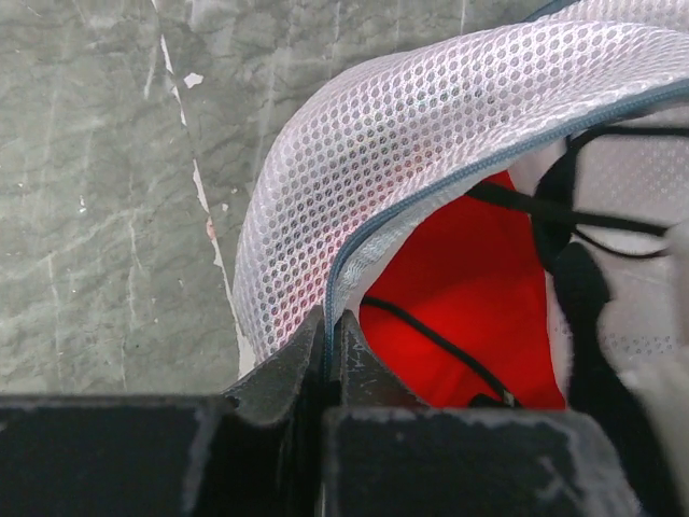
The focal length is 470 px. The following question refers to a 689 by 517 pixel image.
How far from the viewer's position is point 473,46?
0.148 metres

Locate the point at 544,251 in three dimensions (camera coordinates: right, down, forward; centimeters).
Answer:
(9.3, -0.3, 21.4)

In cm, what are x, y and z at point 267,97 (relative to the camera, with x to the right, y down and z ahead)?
(-3.7, -7.9, 22.8)

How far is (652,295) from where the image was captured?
0.646ft

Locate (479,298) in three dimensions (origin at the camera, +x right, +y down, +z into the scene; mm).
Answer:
(65, 19, 220)

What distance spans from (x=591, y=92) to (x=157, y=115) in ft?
0.572

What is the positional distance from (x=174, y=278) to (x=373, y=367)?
0.142 meters

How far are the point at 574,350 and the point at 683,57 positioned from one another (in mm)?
128

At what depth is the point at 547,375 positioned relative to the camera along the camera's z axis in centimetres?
21.9

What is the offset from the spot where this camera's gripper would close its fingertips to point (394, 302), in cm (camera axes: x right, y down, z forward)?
(2.6, 0.2, 6.6)

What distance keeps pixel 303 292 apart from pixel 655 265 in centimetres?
15.5

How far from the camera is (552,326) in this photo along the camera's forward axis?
22.1 centimetres

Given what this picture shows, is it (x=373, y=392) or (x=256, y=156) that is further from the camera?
(x=256, y=156)

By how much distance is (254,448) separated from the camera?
0.143ft

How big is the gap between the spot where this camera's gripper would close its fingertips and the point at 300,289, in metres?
0.015

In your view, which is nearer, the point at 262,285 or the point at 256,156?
the point at 262,285

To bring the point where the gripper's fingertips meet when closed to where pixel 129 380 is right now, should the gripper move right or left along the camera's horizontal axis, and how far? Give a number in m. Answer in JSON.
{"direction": "left", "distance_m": 0.089}

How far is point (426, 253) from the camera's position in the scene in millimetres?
216

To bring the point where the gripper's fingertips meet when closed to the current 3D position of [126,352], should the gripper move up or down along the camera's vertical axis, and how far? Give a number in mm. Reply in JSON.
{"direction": "down", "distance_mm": 22}

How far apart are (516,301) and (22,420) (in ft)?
0.714

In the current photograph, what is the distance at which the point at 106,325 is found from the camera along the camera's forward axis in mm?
198

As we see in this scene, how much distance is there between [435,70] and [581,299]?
0.401 ft

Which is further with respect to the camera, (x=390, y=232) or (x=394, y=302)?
(x=394, y=302)

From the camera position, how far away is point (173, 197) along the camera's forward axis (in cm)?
21.0

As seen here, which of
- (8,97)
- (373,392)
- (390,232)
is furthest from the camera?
(8,97)

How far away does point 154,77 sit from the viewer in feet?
0.690

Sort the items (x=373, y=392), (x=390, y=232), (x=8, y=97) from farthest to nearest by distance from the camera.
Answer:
(x=8, y=97)
(x=390, y=232)
(x=373, y=392)
